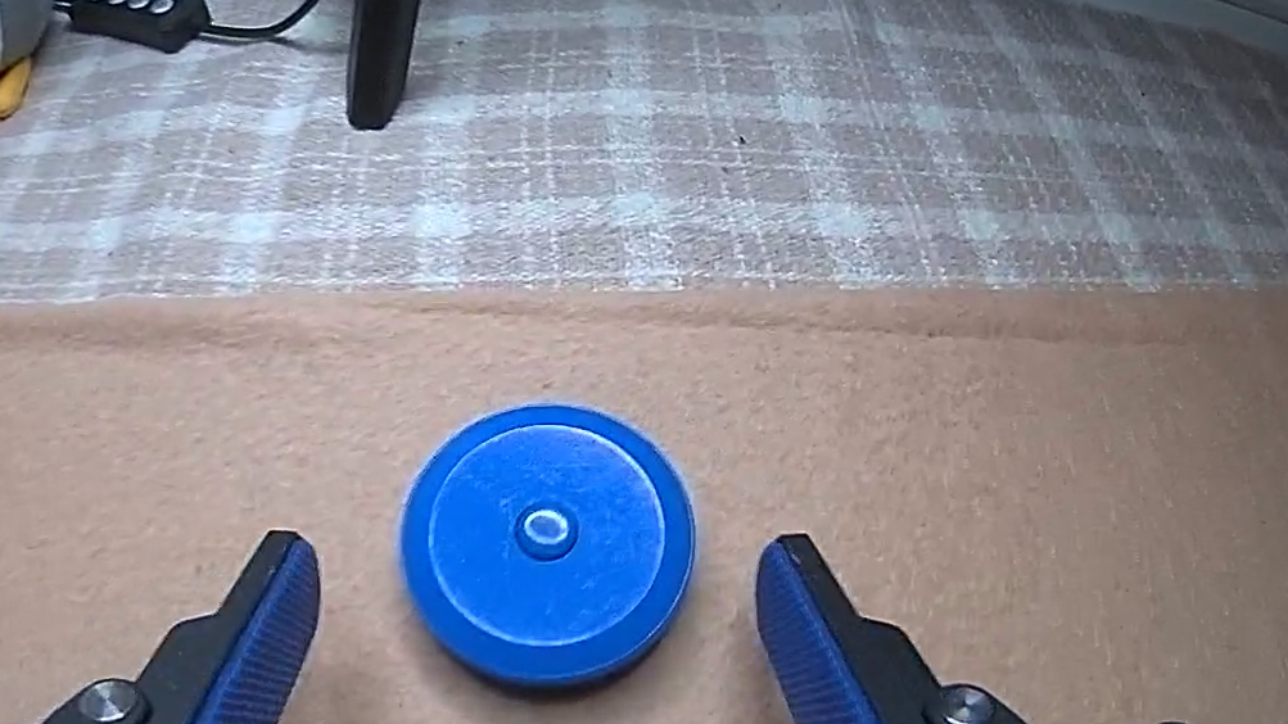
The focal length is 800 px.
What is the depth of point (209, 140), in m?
0.21
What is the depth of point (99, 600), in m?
0.14
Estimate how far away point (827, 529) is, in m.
0.14
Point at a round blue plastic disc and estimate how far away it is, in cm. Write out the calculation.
Pixel: (547, 526)
Edge pixels: (402, 546), (694, 546)
Apparent size = 694 − 402 = 292 px
Real size ≈ 4.8 cm
Depth = focal length × real size ÷ apparent size = 800 × 4.8 ÷ 292 = 13.2 cm
